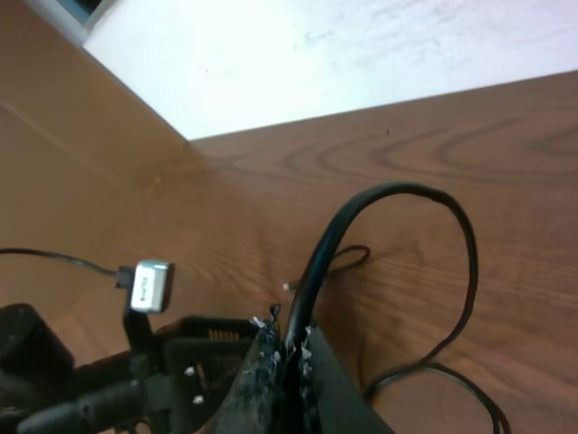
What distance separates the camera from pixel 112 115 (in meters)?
0.984

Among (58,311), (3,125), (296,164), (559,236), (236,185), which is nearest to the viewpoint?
(559,236)

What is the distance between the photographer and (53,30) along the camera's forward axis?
88.4cm

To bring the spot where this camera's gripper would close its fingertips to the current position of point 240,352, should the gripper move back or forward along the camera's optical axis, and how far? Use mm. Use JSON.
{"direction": "forward", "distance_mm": 199}

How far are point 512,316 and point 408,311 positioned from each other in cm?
9.1

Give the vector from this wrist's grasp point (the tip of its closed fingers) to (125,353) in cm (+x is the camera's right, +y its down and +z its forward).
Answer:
(-13.2, 7.8, 22.3)

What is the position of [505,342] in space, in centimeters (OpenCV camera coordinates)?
(17.5, 10.2, 31.9)

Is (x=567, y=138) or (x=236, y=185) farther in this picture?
(x=236, y=185)

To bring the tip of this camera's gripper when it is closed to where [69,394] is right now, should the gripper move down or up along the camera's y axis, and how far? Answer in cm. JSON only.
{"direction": "down", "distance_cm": 10.3}

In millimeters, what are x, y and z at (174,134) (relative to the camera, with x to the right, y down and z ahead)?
(-324, -232, 1090)

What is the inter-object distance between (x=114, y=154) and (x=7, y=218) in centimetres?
28.3

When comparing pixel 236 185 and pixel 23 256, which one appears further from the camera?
pixel 23 256

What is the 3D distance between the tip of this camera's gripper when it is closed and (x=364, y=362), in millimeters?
319

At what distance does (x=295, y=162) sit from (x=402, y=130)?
0.199 metres

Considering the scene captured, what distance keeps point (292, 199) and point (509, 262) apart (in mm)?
341

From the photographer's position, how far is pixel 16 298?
0.876m

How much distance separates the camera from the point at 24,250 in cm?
87.9

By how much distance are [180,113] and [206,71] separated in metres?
0.251

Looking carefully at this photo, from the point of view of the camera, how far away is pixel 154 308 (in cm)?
31.7

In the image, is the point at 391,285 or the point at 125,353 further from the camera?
the point at 391,285

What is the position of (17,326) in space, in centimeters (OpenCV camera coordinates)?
(-19.4, 7.8, 27.3)

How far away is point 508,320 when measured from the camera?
0.327 meters

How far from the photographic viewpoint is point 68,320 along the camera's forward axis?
36.21 inches

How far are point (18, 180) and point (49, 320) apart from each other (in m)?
0.339

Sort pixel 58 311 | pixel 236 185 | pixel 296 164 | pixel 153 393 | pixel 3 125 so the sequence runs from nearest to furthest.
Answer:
pixel 153 393 < pixel 296 164 < pixel 236 185 < pixel 3 125 < pixel 58 311

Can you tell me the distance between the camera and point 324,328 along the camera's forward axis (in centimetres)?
43.9

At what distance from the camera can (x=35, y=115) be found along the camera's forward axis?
0.874 metres
